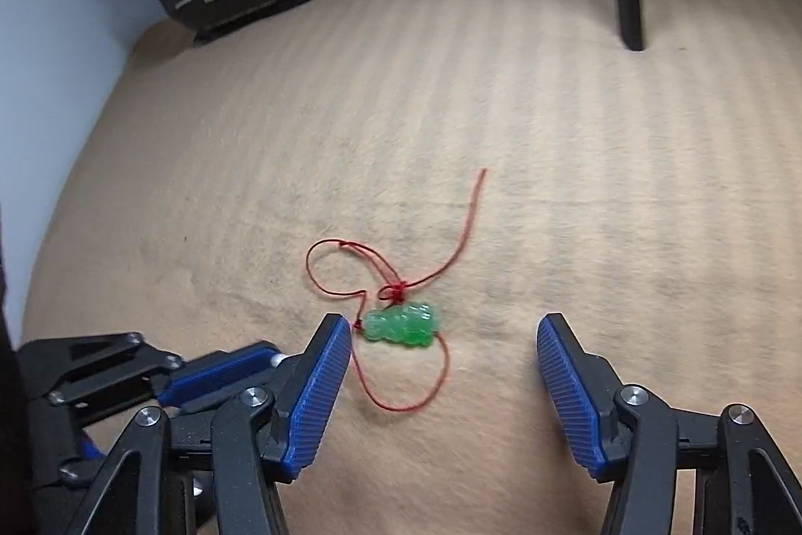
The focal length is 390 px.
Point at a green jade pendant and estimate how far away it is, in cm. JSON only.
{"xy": [412, 323], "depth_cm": 14.4}
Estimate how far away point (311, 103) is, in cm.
22.3
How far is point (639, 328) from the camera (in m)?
0.119
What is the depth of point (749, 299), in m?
0.109
